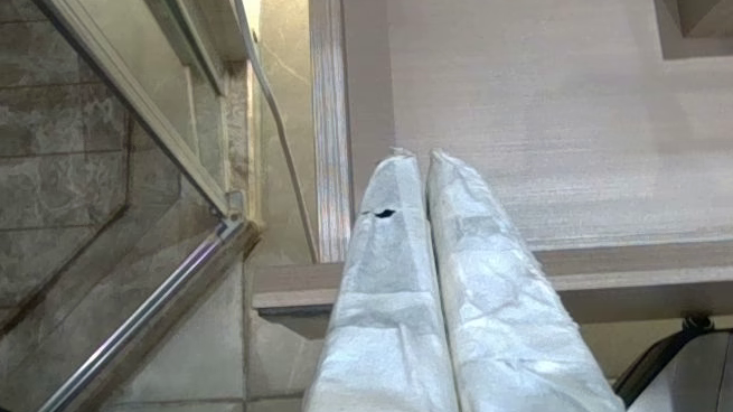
Of the two, pixel (287, 140) and pixel (572, 138), which one is farther back?
=> pixel (287, 140)
Of the two, pixel (91, 92) and pixel (331, 247), which one is farther back?
=> pixel (91, 92)
Of the two, pixel (76, 255) and pixel (364, 62), which one is farther back?
=> pixel (76, 255)
How much distance separates the camera from pixel (369, 67) in centimeters?
=> 48.5 cm
